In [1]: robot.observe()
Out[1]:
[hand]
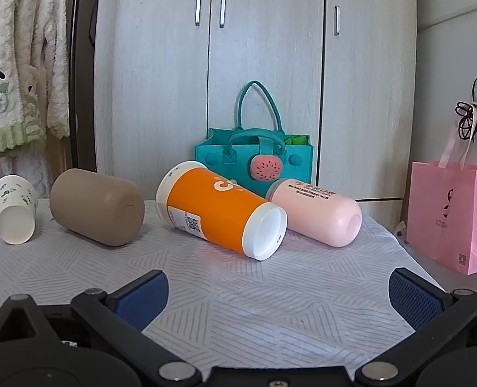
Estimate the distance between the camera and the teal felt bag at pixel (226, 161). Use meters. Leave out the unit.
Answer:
0.846
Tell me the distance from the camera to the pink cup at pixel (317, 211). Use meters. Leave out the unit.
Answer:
0.376
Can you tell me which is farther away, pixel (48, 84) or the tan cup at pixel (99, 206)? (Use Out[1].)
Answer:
pixel (48, 84)
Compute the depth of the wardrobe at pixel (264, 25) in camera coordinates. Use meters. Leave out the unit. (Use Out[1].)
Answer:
0.946
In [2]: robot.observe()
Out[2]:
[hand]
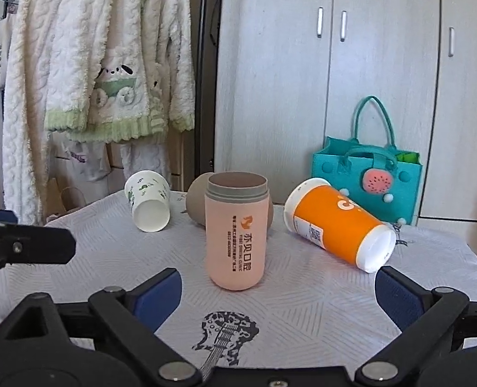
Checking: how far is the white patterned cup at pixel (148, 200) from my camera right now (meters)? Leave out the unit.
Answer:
0.456
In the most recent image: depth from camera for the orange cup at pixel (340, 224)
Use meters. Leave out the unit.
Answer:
0.395
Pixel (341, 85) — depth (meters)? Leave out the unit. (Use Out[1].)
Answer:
1.019
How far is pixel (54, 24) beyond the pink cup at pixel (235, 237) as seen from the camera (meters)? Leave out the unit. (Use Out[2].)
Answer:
0.521
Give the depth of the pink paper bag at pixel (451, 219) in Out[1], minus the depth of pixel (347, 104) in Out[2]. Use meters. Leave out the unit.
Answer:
-0.242
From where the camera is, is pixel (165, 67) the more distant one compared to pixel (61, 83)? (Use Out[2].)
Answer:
yes
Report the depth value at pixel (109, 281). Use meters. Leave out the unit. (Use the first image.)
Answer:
0.299
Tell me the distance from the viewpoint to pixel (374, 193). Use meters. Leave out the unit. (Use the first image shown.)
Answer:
1.134
